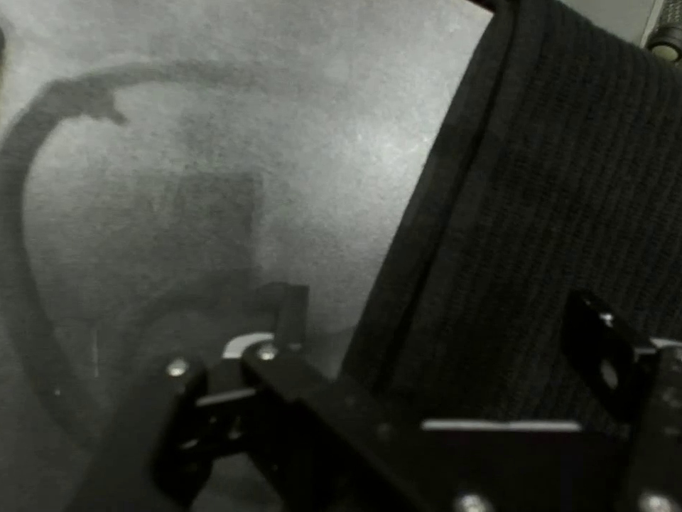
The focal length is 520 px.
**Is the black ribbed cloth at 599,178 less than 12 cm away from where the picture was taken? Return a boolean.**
false

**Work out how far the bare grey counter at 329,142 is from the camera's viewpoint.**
17 cm

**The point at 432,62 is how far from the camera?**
17 cm

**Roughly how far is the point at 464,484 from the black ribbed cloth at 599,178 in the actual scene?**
15 cm

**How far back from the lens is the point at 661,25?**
118 cm

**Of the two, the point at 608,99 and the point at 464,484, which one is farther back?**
the point at 608,99

